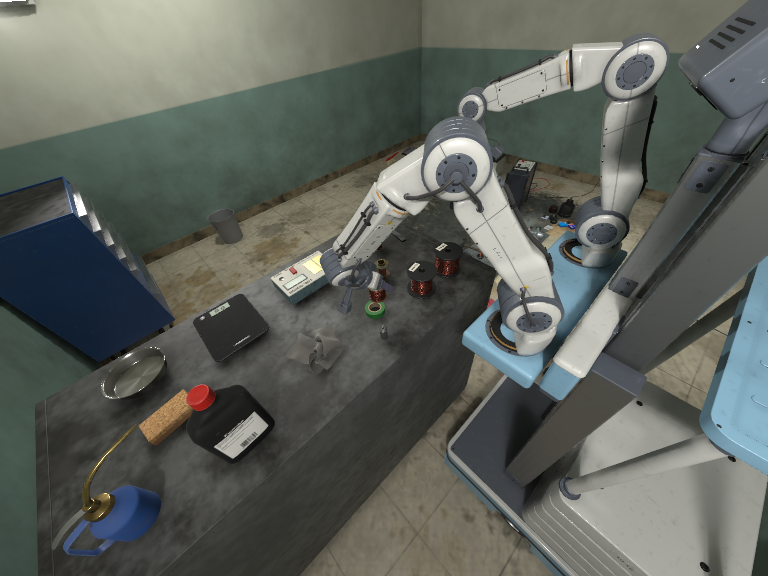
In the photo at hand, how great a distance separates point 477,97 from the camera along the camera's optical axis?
0.653m

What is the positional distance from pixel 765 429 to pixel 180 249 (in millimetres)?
3563

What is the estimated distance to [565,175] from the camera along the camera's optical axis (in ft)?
10.495

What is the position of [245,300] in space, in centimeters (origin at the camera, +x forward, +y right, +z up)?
(95.2, -45.8, -4.1)

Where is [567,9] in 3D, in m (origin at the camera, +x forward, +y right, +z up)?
(2.503, 1.594, 2.420)

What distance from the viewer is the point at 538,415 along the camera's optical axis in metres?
1.283

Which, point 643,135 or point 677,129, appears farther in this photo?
point 677,129

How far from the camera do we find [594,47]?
0.526 meters

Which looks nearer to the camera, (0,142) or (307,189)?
(0,142)

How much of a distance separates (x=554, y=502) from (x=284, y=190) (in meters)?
3.426

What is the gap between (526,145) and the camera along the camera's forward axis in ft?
10.948

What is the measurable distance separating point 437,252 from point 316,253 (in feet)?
1.434

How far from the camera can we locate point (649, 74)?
50.6 centimetres

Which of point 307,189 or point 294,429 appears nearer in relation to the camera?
point 294,429

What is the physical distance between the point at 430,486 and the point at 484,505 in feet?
0.775

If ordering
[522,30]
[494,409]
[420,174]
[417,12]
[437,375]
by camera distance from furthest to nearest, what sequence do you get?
[417,12], [522,30], [494,409], [437,375], [420,174]

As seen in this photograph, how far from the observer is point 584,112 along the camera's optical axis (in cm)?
279.2

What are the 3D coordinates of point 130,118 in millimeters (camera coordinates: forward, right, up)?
(2181, -1920, 1284)

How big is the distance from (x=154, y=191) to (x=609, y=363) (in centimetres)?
325.1

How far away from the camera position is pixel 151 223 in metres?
2.586

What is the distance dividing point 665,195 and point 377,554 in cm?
360.8

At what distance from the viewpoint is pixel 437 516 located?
1.238 m

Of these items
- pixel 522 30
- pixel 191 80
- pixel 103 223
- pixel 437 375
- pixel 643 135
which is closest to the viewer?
pixel 643 135
